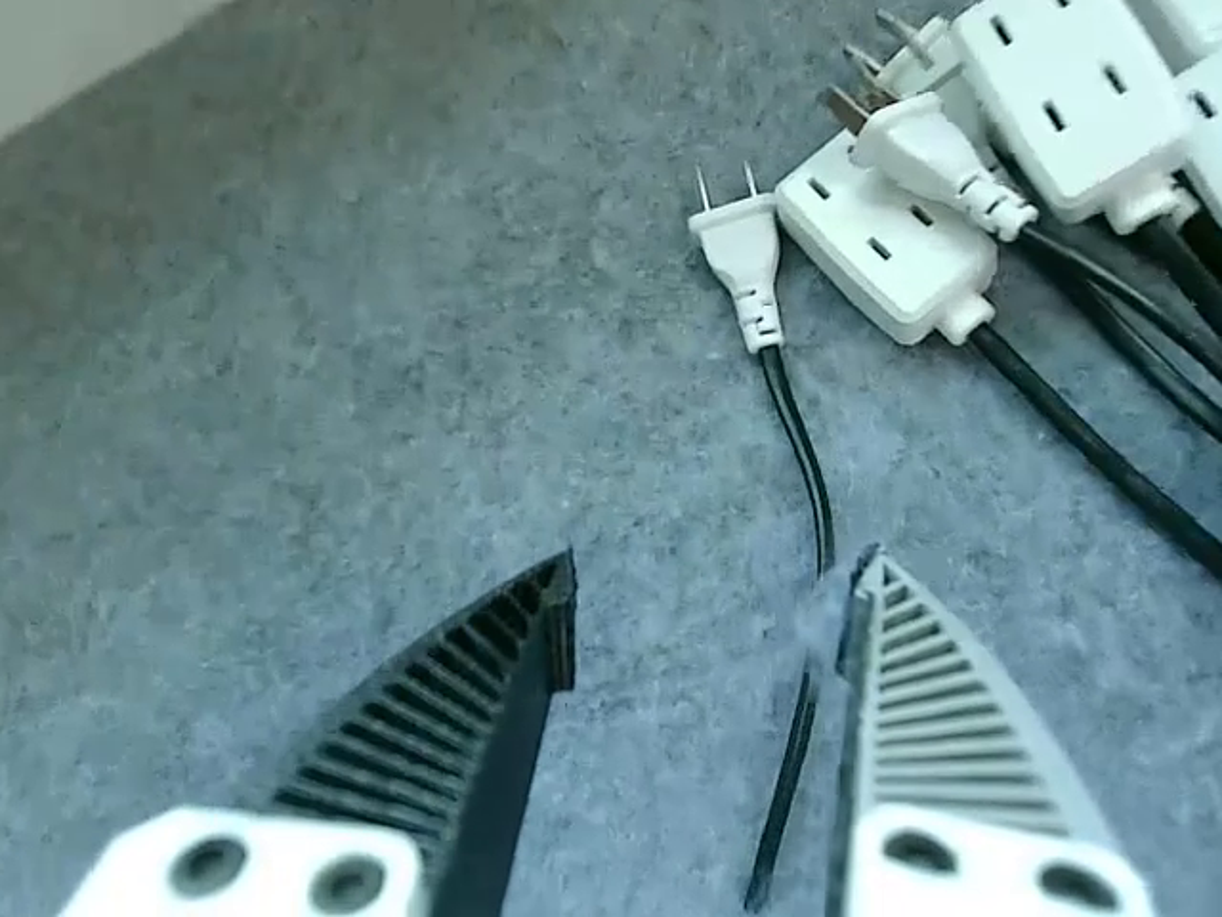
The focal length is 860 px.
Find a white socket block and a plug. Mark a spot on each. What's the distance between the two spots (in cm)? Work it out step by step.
White socket block: pixel (1066, 75), depth ≈ 17.6 cm
Plug: pixel (736, 234), depth ≈ 22.7 cm
Offset across the image ≈ 6.2 cm
Depth offset = 22.7 - 17.6 = 5.1 cm
Distance = √(offset across the image² + depth offset²) = √(6.2² + 5.1²) = 8.0 cm
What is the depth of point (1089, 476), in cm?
19.1
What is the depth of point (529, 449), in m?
0.240
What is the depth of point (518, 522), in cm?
23.6
